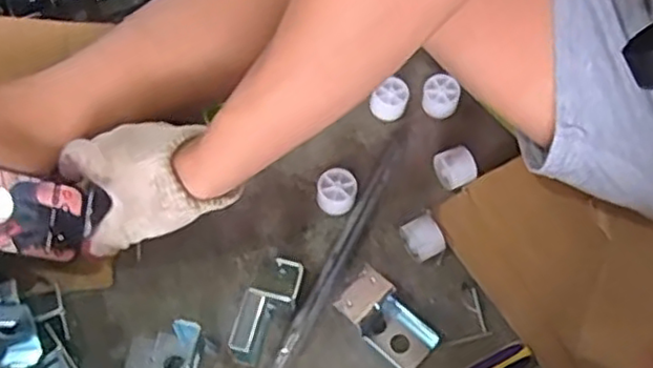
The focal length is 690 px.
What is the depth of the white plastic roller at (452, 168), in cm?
62.2
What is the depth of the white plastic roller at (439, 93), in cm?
66.1
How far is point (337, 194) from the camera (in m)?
0.601
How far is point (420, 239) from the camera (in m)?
0.583
